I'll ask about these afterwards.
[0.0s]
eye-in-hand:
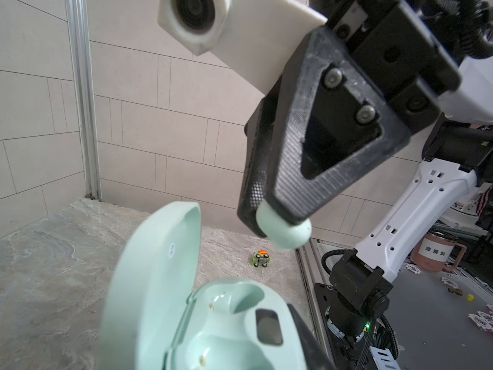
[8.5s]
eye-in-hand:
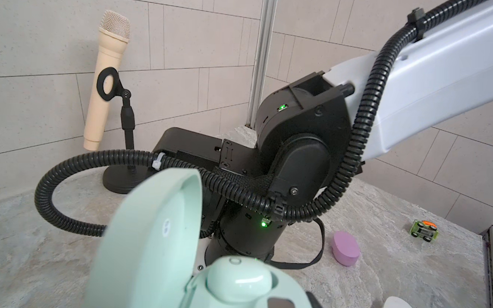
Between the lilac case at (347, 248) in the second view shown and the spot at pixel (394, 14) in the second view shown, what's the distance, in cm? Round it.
54 cm
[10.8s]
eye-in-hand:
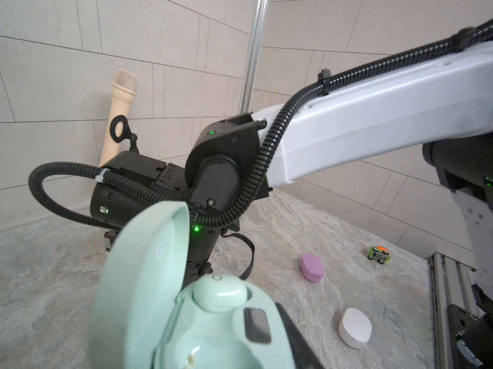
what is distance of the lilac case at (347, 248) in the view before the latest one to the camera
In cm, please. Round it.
43 cm
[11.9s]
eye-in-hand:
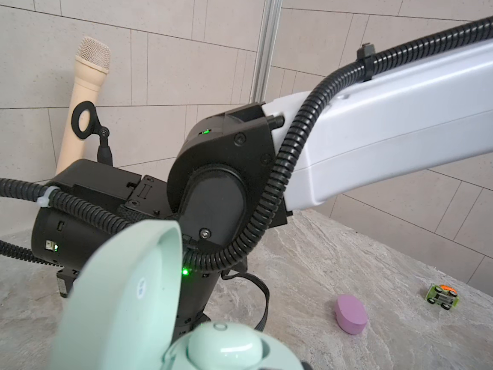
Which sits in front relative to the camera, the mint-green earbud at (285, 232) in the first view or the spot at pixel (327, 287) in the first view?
the mint-green earbud at (285, 232) in the first view
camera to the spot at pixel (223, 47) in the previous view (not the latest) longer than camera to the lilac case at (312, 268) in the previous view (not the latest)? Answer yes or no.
yes
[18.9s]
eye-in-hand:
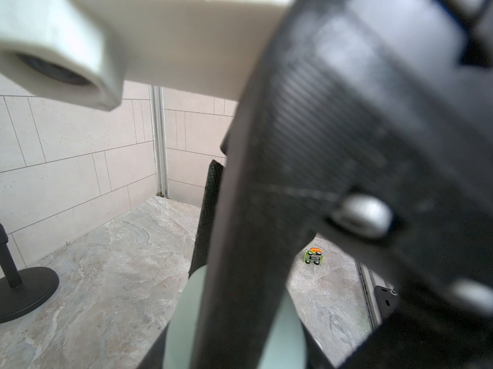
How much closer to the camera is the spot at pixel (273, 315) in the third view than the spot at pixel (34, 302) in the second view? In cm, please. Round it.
23 cm
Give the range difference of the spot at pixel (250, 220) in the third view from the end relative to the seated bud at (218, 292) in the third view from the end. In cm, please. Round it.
51 cm
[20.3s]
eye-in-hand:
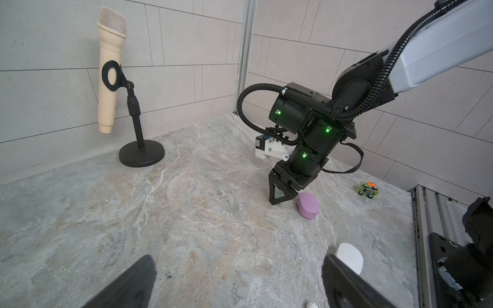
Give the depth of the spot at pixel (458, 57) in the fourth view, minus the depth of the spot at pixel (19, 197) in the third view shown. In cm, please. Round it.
-24 cm
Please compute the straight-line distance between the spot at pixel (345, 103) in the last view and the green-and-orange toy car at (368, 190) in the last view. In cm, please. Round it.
34 cm
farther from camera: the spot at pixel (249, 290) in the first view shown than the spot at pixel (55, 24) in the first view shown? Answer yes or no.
no
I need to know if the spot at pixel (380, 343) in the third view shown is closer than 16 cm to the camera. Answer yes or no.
no
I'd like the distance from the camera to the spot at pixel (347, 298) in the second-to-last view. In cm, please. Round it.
45 cm
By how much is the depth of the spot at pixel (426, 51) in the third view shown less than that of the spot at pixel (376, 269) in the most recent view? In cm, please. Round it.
15 cm
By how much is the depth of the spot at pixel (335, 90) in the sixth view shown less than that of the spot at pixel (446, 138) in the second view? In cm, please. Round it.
35 cm
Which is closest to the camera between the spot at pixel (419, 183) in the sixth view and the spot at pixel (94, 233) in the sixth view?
the spot at pixel (94, 233) in the sixth view
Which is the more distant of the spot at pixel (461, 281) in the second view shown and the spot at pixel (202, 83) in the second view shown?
the spot at pixel (202, 83) in the second view shown
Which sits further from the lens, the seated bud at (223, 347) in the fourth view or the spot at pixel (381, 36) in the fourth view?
the spot at pixel (381, 36) in the fourth view
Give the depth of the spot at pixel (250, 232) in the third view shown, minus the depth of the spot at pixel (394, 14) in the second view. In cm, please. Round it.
-8 cm
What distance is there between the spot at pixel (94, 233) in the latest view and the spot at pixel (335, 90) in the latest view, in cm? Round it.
45 cm
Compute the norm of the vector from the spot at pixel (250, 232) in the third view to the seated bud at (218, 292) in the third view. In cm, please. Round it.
47 cm
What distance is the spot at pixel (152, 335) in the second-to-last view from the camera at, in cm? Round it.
33 cm
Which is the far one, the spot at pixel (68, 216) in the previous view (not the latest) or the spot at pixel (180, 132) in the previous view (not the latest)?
the spot at pixel (180, 132) in the previous view (not the latest)
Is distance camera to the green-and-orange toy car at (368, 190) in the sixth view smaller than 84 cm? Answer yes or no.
yes
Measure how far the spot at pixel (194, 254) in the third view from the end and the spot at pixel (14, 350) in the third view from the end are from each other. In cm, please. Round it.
32 cm
